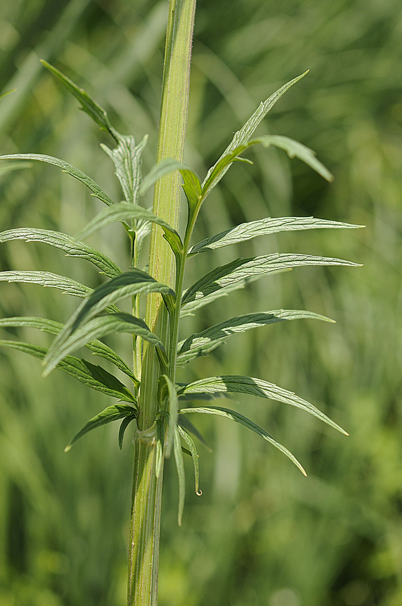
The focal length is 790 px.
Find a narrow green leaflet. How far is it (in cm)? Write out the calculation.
Position in the image: (250, 270)
Opposite edges: (184, 294), (356, 263)
Apparent span = √((356 − 184)² + (294 − 263)²) = 175 px
Physical span ≈ 6.0 cm
Depth = focal length × physical span / apparent span = 790 × 6.0 / 175 = 27.1 cm
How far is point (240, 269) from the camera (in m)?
0.272
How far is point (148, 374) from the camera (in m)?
0.255
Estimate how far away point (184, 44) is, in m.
0.250
